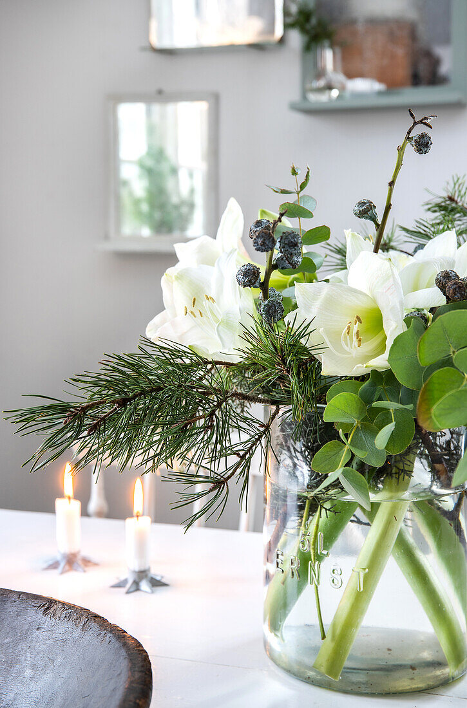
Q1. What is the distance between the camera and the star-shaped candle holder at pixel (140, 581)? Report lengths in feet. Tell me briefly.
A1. 4 ft, roughly.

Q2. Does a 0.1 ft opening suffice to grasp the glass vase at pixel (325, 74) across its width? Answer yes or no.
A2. no

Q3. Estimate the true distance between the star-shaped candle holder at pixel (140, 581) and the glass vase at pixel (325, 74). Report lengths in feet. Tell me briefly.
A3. The distance is about 4 ft.

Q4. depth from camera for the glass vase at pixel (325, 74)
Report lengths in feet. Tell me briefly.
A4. Roughly 7 ft.

